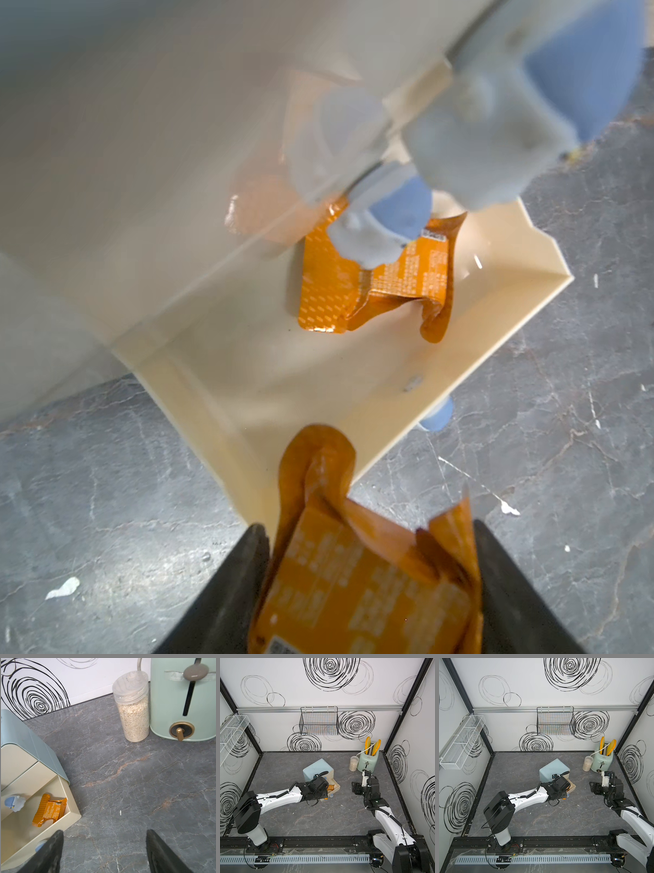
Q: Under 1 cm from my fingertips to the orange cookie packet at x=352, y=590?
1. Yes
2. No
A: 2. No
